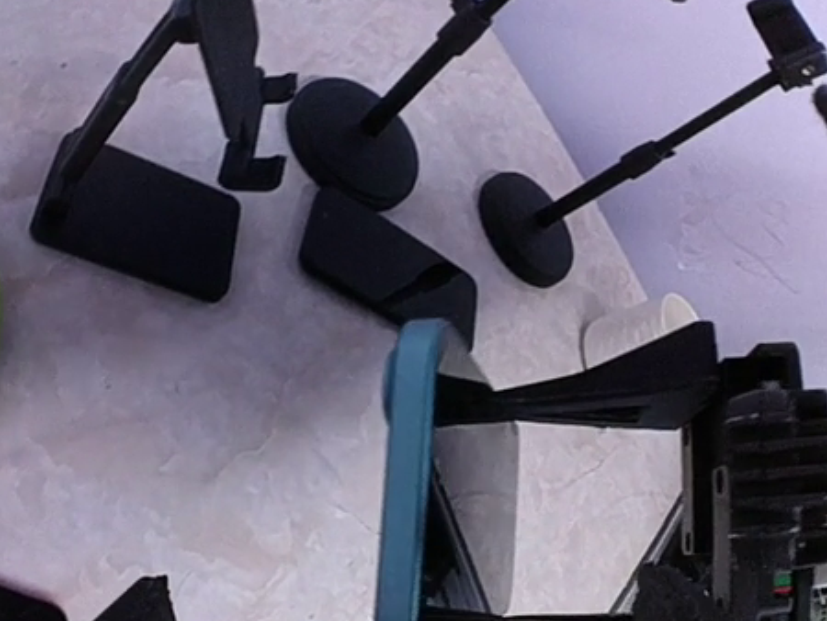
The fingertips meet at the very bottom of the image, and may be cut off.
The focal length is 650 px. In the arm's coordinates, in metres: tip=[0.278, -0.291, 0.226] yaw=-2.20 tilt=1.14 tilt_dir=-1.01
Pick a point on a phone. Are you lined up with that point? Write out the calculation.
Phone: at (407, 530)
Going straight down, the gripper lands at: (388, 612)
Gap right in the picture ≈ 0.002 m
Gap up in the picture ≈ 0.015 m
Picture right, in the arm's axes = (cos(yaw), sin(yaw)) = (cos(-2.20), sin(-2.20)) = (-0.589, -0.808)
Picture up, in the arm's axes = (-sin(yaw), cos(yaw)) = (0.808, -0.589)
Move = gap right × picture right + gap up × picture up = 0.002 × (-0.589, -0.808) + 0.015 × (0.808, -0.589) = (0.011, -0.010) m
Target = tip + move = (0.278, -0.291) + (0.011, -0.010) = (0.289, -0.301) m
Length of the move = √(0.011² + (-0.010)²) = 0.015 m
Lined up (within 0.02 m)? 0.015 < 0.02, so yes
